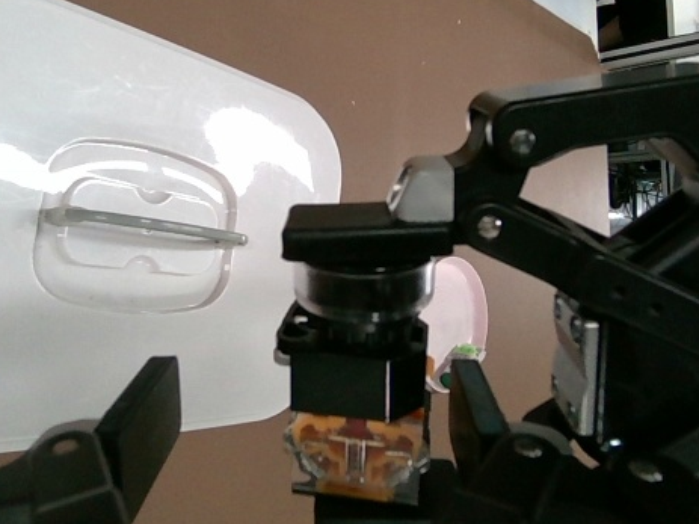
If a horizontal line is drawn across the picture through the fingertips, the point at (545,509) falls below it.
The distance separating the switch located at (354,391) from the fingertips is 3.9 centimetres.
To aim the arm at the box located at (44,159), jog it 14.8 centimetres left and 6.1 centimetres up.
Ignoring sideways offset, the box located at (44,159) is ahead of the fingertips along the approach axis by 14.2 centimetres.
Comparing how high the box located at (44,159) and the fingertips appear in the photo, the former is higher.
